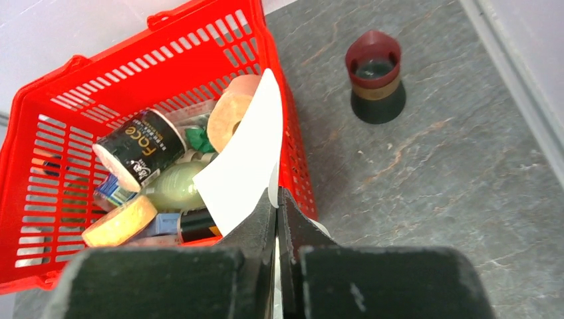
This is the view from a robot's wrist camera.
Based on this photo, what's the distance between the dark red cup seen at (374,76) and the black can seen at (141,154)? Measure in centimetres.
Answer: 36.1
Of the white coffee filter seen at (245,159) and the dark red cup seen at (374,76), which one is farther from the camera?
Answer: dark red cup
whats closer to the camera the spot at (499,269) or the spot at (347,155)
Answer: spot at (499,269)
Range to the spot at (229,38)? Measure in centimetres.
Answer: 45.4
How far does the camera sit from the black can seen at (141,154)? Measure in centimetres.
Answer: 43.8
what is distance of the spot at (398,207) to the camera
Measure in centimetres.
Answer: 43.6
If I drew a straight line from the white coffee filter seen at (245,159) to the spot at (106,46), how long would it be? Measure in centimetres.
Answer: 70.6
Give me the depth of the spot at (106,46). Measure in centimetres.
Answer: 67.5
